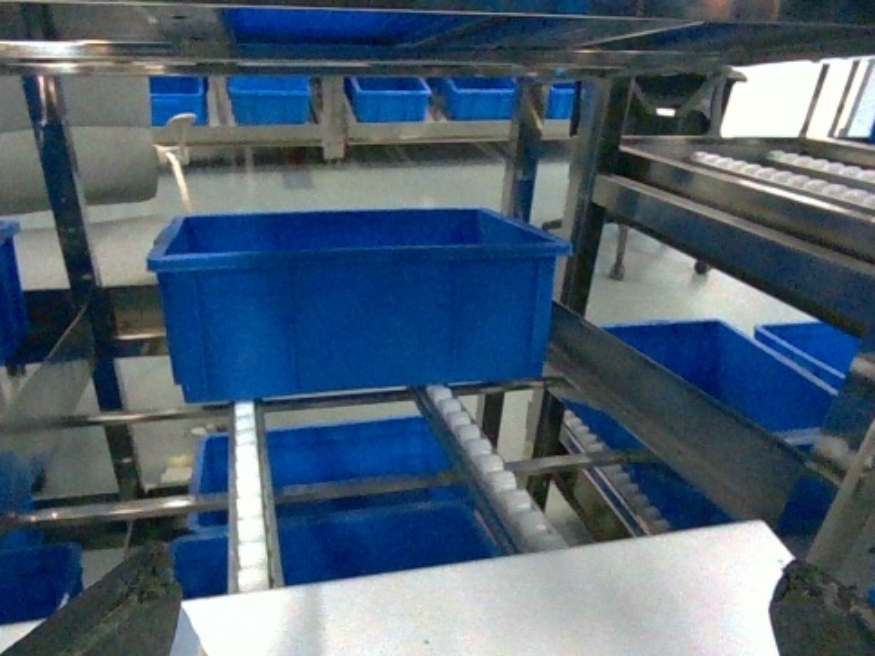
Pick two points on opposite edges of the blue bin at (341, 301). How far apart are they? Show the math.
Real size ≈ 43.1 cm
Endpoints: (163, 310), (550, 292)
Size in the image = √((550 - 163)² + (310 - 292)²) = 387 px
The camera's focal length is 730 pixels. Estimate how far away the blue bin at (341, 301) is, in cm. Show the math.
Depth = focal length × real size / size in the image = 730 × 43.1 / 387 = 81.3 cm
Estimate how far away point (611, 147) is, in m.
0.989
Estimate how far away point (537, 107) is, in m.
1.010
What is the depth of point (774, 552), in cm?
48.1
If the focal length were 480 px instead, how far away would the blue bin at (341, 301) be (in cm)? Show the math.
Depth = focal length × real size / size in the image = 480 × 43.1 / 387 = 53.5 cm
